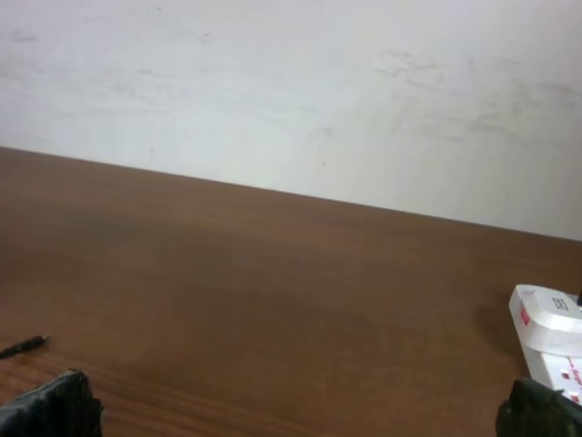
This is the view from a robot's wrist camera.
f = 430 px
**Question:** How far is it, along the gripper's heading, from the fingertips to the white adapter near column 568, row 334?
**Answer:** 196 millimetres or so.

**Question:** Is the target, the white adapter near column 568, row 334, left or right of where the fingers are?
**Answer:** Right.

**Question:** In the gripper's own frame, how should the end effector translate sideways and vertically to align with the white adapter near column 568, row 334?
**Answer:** The gripper should go 200 millimetres to the right and 131 millimetres down.

